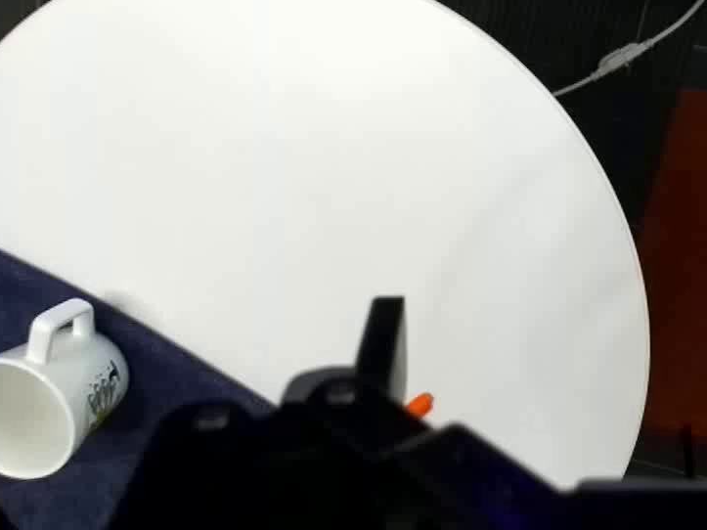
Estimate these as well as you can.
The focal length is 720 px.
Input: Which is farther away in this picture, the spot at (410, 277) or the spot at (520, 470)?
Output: the spot at (410, 277)
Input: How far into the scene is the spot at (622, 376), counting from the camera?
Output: about 527 mm
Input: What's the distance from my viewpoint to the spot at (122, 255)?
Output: about 592 mm
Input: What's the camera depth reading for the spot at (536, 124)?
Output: about 484 mm
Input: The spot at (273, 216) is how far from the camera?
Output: about 551 mm
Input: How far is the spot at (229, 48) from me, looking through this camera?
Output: about 522 mm
